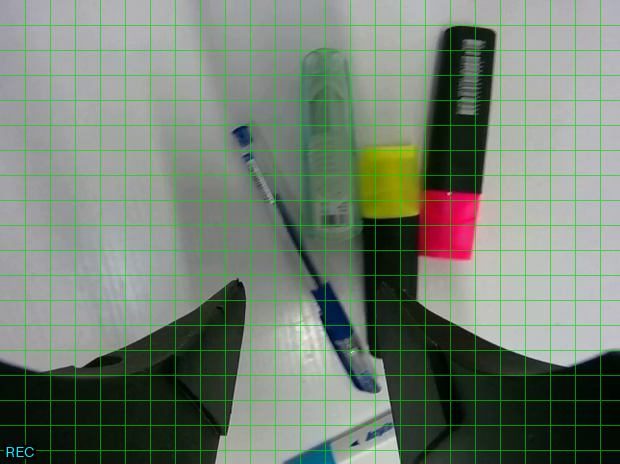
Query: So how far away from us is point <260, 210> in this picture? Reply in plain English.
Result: It's about 7.2 in away.
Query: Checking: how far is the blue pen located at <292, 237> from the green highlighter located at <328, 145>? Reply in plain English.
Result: It's about 1.9 in.
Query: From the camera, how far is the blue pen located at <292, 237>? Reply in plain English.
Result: It's about 7.3 in away.
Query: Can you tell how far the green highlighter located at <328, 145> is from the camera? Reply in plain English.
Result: Its depth is about 6.6 in.
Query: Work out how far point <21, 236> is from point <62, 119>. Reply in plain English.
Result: 2.3 in or so.
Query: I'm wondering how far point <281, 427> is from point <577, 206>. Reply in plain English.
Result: It's about 7.7 in.
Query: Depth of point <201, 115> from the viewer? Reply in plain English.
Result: That's 6.8 in.
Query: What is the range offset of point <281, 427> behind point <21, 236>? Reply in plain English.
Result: Estimated 1.1 in.
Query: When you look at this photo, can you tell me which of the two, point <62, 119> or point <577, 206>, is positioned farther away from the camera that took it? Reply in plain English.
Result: The more distant is point <577, 206>.
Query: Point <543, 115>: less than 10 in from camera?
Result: yes
